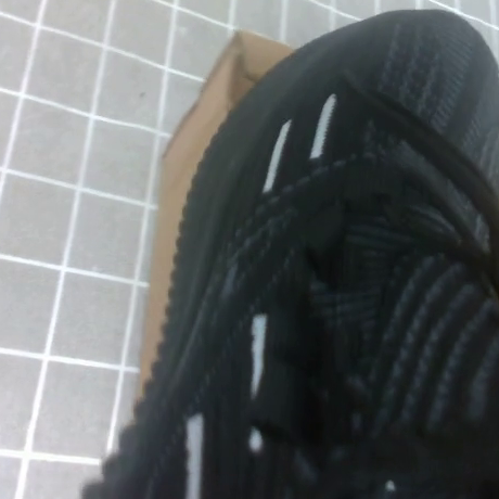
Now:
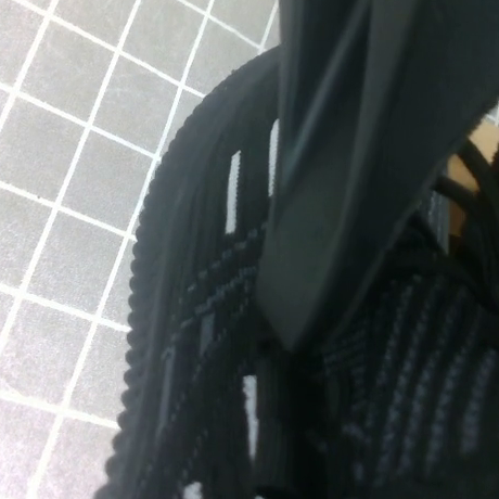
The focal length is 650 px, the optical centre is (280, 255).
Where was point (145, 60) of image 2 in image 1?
[53, 98]
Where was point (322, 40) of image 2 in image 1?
moved
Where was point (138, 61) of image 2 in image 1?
[45, 100]
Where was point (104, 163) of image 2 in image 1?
[27, 203]
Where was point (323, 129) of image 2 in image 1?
moved
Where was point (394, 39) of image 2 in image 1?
moved
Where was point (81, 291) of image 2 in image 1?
[25, 331]
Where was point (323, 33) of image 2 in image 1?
out of view
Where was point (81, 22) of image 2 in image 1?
out of view
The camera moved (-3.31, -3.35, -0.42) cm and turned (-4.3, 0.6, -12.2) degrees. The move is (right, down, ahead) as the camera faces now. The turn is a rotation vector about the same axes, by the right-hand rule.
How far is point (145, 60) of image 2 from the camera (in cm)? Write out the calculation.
Match in image 1: (53, 98)
Lens distortion: small
With the camera's turn undone = (53, 98) rotated by (4.3, -0.6, 12.2) degrees = (84, -2)
Parallax in y = -2 - 60 = -62 px
Pixels from centre = -2 - 255 = -257 px
Depth = (focal length * move down - pixels from centre * move ahead) / parallax = (650 * (-3.35) - (-257) * (-0.42)) / (-62) = (-2177.5 - 107.94) / (-62) = -2285.44 / (-62) = 36.9 cm
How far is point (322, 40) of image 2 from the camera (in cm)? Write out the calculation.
Match in image 1: it moved, so can't triangulate
Estimated depth: about 7.7 cm
